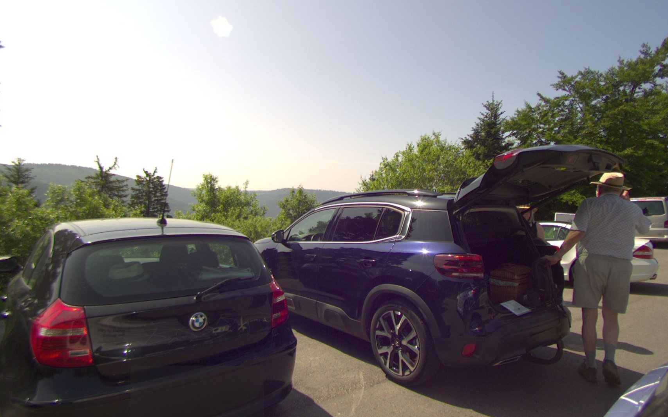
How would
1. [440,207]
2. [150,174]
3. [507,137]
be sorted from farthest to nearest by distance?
[150,174] → [507,137] → [440,207]

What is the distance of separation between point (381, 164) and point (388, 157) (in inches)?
102

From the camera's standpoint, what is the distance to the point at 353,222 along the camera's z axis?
440 centimetres

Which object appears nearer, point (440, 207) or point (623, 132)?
point (440, 207)

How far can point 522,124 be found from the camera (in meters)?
22.9

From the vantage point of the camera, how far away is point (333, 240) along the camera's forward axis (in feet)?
14.4

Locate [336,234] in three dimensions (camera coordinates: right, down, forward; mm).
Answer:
(26, 268, 4246)

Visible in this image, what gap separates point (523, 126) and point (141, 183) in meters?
54.0

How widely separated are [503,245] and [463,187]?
3.97 ft

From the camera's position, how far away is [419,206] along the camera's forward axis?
11.7 feet

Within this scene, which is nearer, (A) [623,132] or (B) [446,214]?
(B) [446,214]

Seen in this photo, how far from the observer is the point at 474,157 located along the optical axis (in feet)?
77.8

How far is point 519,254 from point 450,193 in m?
1.15

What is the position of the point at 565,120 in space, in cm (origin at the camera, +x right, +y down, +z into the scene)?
(1301, -478, 2233)

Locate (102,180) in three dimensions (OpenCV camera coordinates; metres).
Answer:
(-33.09, -3.85, 54.49)

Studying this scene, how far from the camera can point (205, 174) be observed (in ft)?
58.4

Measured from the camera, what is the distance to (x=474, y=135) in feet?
76.9

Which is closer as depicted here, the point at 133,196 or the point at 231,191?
the point at 231,191

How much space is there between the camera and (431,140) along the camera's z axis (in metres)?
22.3

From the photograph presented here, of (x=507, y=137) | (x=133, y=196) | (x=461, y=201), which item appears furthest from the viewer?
(x=133, y=196)

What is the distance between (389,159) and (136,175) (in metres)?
48.6

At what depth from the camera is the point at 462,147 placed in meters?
21.2

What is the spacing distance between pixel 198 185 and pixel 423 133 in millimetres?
13194
